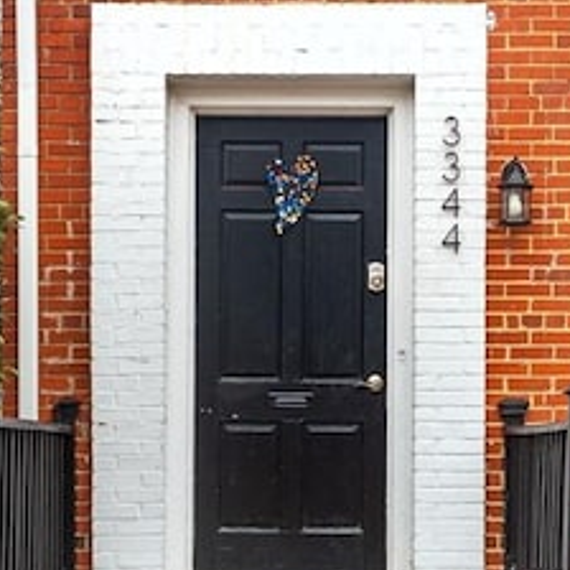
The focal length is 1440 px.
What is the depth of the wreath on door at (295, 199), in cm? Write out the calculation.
Endpoints: (279, 157), (279, 236)
True span ≈ 34.4 cm
Span in the image = 236 − 157 = 79 px
Distance = focal length × true span ÷ span in the image = 1440 × 34.4 ÷ 79 = 627.0 cm
